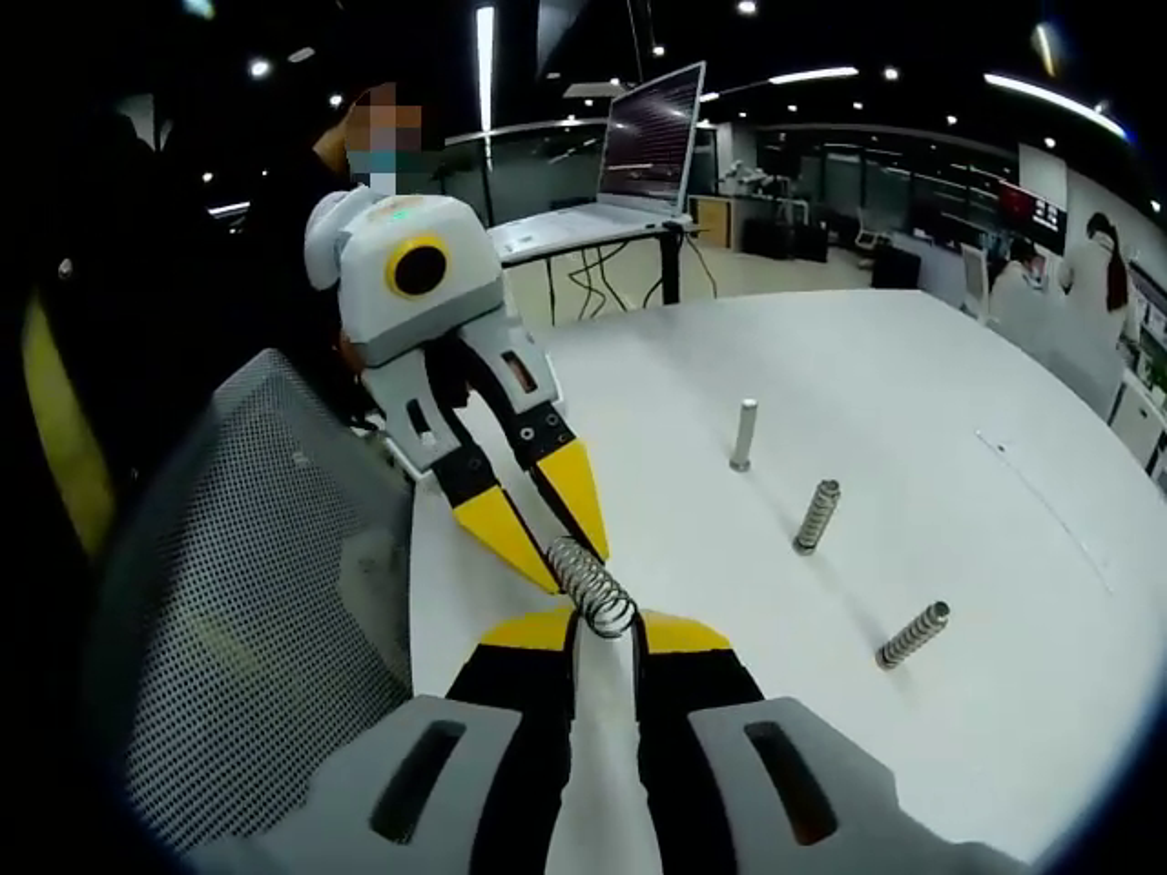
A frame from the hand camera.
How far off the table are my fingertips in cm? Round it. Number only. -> 8
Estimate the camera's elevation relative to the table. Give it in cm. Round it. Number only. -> 21
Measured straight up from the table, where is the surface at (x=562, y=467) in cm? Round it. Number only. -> 11
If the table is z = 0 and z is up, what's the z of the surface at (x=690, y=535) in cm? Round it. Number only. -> 0
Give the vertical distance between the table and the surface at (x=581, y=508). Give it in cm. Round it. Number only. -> 10
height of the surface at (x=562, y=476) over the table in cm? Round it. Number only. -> 11
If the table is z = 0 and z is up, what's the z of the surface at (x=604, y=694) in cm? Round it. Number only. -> 0
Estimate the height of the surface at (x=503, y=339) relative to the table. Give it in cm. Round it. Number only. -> 14
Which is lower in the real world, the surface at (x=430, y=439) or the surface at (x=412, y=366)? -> surface at (x=430, y=439)
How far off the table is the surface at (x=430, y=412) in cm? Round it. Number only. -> 13
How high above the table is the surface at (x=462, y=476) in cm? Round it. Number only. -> 11
